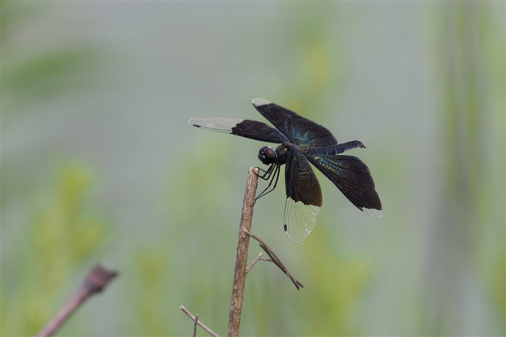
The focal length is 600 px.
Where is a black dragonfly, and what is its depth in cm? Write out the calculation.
Position in the image: (297, 164)
Edge pixels: (192, 118), (379, 216)
Span in pixels = √((379 − 192)² + (216 − 118)²) = 211 px
True span ≈ 6.9 cm
Depth = focal length × true span ÷ span in pixels = 600 × 6.9 ÷ 211 = 19.6 cm
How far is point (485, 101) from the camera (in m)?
0.238
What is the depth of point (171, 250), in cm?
26.7
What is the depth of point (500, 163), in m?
0.251
